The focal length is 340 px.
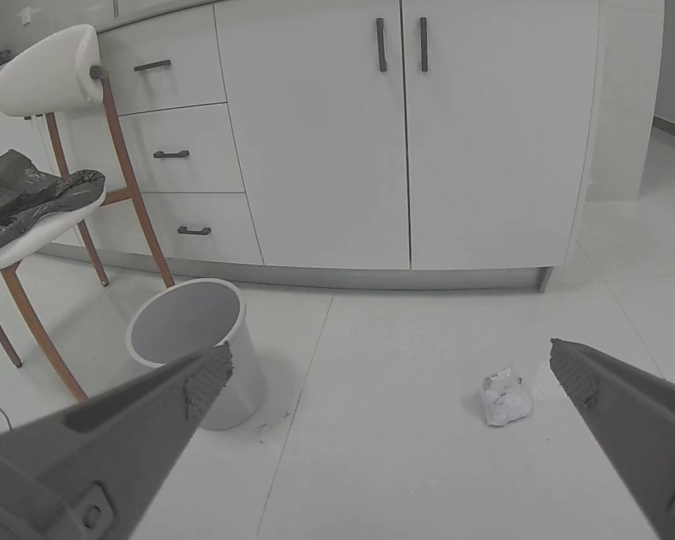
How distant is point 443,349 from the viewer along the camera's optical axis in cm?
76.9

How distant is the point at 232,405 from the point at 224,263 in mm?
494

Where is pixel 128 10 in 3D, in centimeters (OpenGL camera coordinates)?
(-94.9, 101.8, -105.4)

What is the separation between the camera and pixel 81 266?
121.7 centimetres

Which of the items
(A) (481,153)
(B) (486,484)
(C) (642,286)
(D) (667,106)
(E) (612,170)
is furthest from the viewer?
(D) (667,106)

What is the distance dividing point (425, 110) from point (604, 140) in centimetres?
97.9

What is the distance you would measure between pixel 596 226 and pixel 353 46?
1096 millimetres

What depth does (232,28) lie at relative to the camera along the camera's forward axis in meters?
0.56

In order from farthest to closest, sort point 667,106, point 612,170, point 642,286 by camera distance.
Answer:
point 667,106 > point 612,170 > point 642,286

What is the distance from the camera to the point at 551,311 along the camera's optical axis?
785 mm

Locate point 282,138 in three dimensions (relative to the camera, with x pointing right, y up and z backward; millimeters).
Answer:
(-125, 277, -694)

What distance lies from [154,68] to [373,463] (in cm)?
93.4

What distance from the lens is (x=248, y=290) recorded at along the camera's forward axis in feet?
3.37

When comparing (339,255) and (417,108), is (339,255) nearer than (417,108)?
No

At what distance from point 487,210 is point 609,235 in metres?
0.69

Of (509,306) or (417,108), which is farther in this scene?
(509,306)

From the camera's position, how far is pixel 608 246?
3.062 ft

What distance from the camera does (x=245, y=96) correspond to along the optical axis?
651mm

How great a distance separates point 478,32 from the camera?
0.47 metres

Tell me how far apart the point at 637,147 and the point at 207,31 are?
61.39 inches

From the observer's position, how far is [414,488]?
542 millimetres

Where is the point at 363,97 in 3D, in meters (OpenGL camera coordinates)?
(0.047, 0.333, -0.600)

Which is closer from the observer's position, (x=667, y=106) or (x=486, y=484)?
(x=486, y=484)
